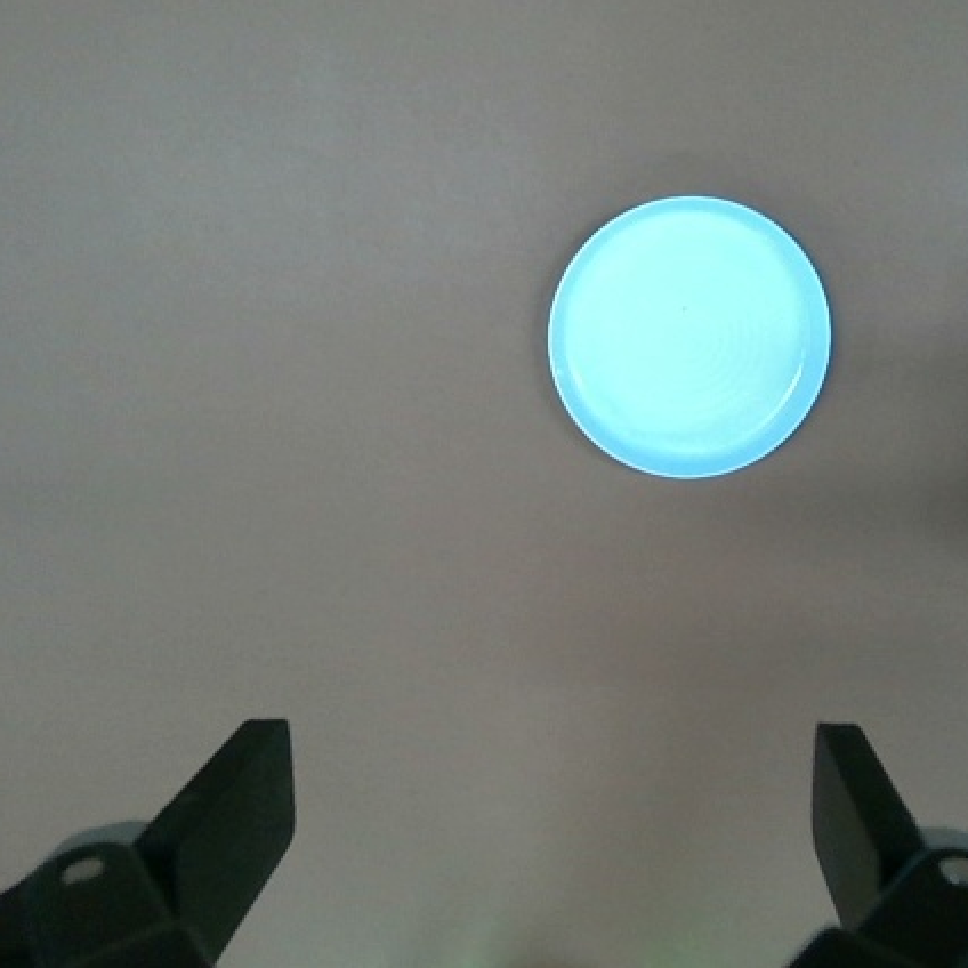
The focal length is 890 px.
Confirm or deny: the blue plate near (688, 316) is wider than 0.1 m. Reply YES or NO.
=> YES
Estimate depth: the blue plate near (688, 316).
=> About 59.2 cm
